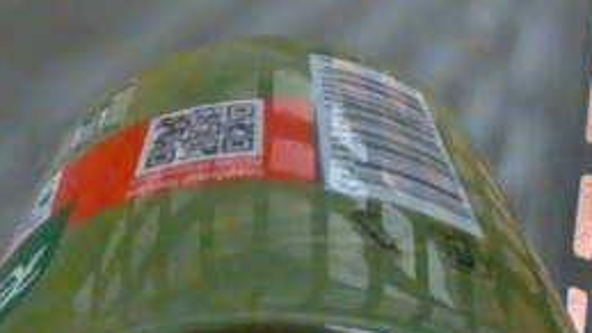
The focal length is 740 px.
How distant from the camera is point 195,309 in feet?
0.191

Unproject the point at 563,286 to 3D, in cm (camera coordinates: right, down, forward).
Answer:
(8.7, 3.9, 24.3)

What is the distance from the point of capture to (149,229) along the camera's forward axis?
68mm

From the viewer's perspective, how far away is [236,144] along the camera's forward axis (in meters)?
0.076

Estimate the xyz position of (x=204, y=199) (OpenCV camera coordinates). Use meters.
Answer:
(-0.009, 0.003, 0.069)

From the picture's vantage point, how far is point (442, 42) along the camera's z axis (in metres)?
0.254

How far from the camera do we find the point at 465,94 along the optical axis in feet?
0.835

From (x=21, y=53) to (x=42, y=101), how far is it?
0.72 inches

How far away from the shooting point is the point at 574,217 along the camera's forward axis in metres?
0.242

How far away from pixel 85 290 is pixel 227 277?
13 millimetres

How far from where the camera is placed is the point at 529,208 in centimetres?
25.5

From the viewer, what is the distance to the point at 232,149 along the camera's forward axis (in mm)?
76

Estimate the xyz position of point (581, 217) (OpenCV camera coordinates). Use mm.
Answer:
(90, 16, 236)

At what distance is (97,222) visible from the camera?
0.072 metres

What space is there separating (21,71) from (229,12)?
0.250 ft
